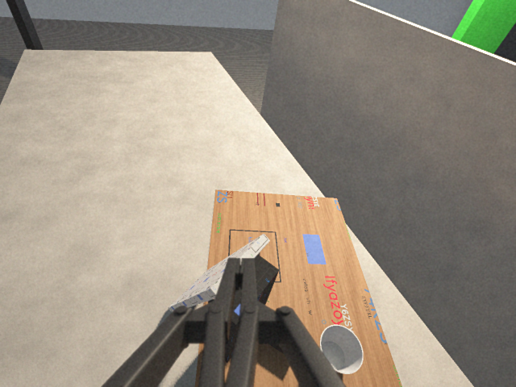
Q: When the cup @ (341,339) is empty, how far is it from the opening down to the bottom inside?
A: 1.3 inches.
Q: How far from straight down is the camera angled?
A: 46°.
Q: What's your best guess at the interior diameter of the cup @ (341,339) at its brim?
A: 2.0 inches.
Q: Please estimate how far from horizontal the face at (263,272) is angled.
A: 0°.
